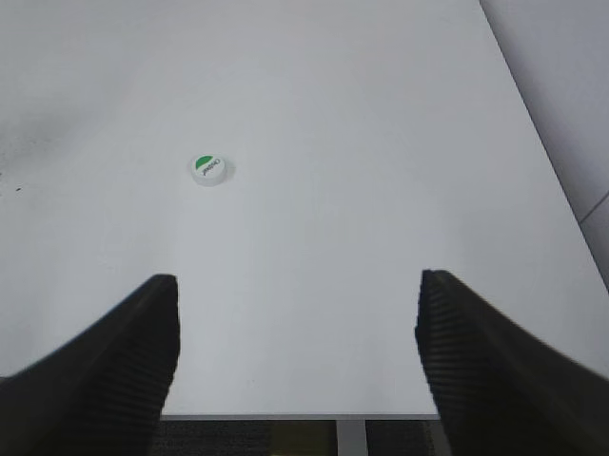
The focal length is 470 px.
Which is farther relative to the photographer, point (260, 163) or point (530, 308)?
point (260, 163)

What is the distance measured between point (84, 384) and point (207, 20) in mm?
577

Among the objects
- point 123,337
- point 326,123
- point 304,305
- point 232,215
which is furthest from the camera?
point 326,123

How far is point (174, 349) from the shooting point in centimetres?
11.5

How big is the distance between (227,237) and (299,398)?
0.472 ft

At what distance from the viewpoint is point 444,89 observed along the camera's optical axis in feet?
1.770

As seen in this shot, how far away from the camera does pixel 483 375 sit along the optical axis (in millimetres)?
85

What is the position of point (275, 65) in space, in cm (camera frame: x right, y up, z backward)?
(-3.6, 16.8, -54.0)

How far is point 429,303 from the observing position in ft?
0.365

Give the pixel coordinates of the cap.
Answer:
(210, 168)

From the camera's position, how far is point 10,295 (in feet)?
1.149

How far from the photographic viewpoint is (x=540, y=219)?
0.437 m

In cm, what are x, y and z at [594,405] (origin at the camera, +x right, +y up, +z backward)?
(4.0, -2.7, -6.6)

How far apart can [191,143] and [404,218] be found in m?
0.216

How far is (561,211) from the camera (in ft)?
1.461

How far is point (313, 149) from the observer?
1.530ft

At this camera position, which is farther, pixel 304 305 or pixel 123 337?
pixel 304 305
